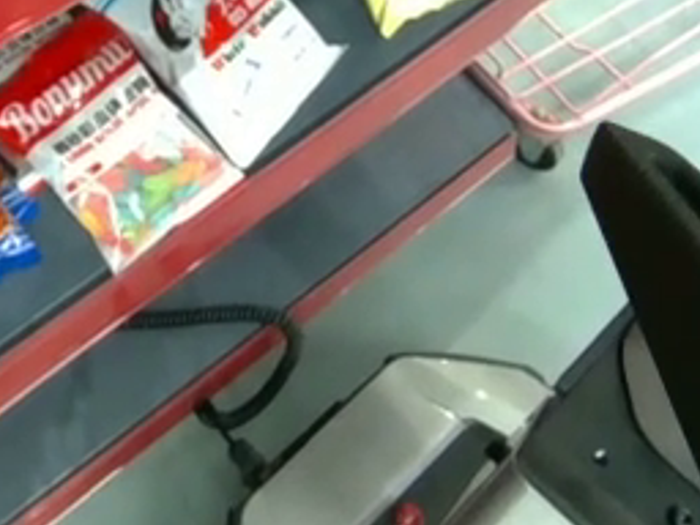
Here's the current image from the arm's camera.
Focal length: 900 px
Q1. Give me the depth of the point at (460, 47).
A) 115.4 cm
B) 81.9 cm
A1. B)

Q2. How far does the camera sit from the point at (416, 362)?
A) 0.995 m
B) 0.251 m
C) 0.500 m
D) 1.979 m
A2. A)

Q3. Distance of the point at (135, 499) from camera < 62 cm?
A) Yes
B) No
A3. B)

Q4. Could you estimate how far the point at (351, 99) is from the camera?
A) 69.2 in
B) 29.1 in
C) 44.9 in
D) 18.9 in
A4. B)

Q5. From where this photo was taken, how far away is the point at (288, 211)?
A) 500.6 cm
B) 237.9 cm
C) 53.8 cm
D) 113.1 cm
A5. D)

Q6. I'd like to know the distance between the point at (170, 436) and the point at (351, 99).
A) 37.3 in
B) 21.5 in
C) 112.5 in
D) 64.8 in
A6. B)

